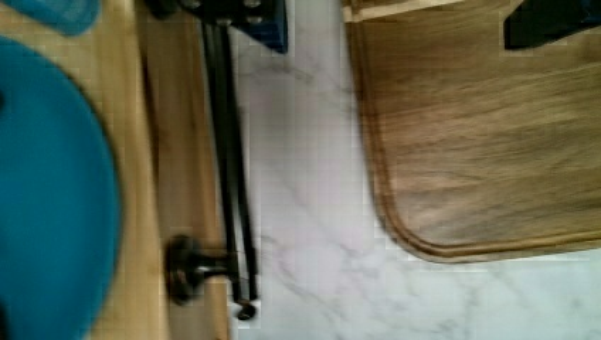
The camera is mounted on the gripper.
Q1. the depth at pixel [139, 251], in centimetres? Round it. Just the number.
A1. 29

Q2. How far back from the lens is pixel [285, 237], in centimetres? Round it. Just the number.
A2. 41

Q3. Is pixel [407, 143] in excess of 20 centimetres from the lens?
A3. yes

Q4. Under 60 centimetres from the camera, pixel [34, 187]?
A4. yes

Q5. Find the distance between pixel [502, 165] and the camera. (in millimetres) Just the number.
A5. 369

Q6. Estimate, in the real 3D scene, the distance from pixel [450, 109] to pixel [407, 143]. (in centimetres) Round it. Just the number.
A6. 5

